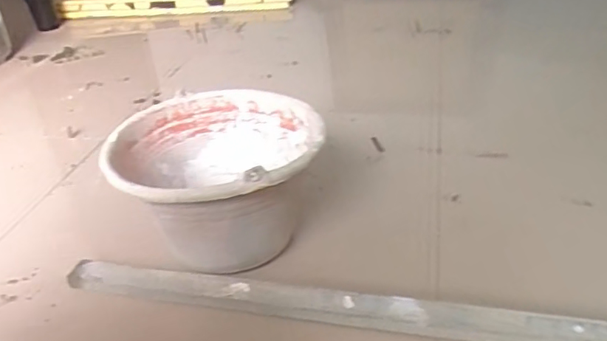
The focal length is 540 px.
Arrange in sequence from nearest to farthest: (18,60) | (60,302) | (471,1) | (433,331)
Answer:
(433,331) < (60,302) < (18,60) < (471,1)

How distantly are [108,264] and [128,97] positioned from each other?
68.3 centimetres

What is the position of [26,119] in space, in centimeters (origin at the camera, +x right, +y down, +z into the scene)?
(-56.6, -10.3, 110.7)

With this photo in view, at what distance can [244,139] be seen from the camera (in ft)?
2.47

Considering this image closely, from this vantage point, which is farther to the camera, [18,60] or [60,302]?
[18,60]

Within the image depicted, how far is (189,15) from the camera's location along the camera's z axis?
160.1 centimetres

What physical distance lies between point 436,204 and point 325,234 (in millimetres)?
162

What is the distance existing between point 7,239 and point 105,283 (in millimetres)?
212

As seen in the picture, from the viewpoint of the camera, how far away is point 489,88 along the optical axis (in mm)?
1779

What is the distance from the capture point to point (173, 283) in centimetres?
63.1

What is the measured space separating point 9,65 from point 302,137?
0.98 m

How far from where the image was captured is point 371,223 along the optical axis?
27.83 inches

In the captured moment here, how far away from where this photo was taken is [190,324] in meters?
0.60

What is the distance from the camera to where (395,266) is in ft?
2.16

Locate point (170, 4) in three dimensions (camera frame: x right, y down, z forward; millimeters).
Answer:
(-402, -505, 1643)

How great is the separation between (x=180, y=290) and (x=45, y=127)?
605 millimetres

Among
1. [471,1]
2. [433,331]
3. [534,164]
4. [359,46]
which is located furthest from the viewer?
[471,1]

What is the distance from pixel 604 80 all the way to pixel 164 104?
43.64 inches

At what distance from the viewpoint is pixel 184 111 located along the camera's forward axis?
72.7cm

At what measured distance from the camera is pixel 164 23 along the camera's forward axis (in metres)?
1.64

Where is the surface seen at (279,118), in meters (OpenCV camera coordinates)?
(-0.032, -0.070, 0.727)

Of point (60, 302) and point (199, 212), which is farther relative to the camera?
point (60, 302)

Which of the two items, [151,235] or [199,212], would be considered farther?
[151,235]
